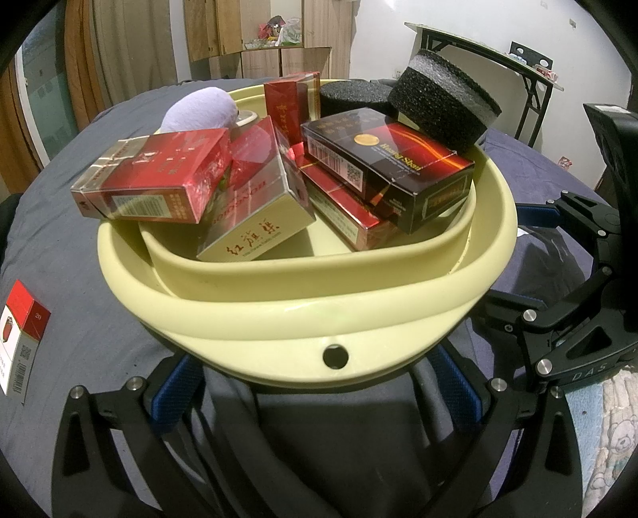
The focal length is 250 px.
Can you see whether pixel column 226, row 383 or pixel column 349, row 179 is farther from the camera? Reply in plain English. My answer is pixel column 349, row 179.
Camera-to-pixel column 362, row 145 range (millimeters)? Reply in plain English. The depth is 113 millimeters.
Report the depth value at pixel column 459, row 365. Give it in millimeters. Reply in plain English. 80 millimeters or so.
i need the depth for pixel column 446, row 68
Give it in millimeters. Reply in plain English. It's 89 millimeters away.
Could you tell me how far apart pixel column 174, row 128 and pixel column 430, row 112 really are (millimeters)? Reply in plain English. That's roughly 156 millimeters.
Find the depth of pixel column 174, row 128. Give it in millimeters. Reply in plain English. Its depth is about 122 millimeters.
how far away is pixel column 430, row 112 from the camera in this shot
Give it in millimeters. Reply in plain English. Maybe 109 millimeters.
